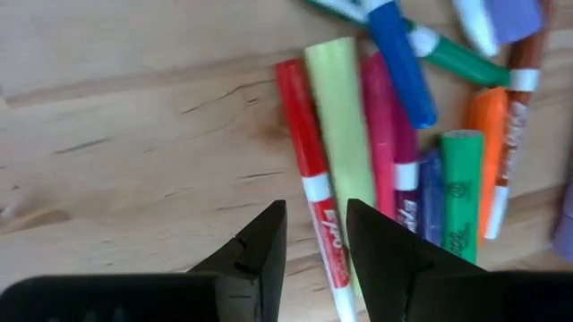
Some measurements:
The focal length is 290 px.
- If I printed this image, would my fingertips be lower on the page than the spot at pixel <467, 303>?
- no
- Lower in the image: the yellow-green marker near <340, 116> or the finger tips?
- the finger tips
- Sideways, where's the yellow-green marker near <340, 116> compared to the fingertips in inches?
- 0.3 inches right
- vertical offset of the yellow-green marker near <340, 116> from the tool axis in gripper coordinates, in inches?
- 1.3 inches up
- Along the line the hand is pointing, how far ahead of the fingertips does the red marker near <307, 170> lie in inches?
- 0.6 inches
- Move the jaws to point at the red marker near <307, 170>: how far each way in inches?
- 0.2 inches left / 0.4 inches up
